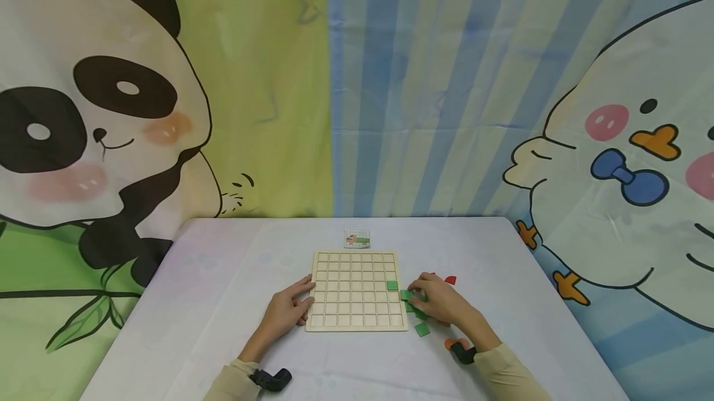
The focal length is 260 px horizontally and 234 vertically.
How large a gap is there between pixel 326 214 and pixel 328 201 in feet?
0.22

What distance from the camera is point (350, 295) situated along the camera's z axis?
620 mm

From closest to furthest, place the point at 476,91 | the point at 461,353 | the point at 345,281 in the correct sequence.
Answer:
the point at 461,353, the point at 476,91, the point at 345,281

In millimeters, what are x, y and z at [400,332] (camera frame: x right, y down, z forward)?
(87, 313, 560)

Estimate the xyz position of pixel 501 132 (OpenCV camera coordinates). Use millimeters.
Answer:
(353, -190, 652)

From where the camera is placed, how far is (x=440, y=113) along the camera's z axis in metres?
0.59

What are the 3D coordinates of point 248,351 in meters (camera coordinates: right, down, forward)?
(-0.199, 0.299, 0.465)

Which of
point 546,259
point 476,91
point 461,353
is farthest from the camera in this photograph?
point 546,259

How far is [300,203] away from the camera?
30.36 inches

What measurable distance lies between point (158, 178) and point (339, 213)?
1.504 ft

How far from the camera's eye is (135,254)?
55.9cm

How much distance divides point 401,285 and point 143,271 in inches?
23.23

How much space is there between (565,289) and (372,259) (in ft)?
1.66

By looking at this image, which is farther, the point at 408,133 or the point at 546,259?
the point at 546,259

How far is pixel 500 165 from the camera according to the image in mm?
723

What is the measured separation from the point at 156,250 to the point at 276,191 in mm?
316

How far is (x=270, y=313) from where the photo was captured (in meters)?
0.52

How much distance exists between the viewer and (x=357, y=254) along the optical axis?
713 mm

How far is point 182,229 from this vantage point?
0.74 metres

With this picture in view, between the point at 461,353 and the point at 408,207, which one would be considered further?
the point at 408,207

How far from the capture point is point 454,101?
0.58 metres

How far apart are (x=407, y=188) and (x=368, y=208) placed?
13.6 cm
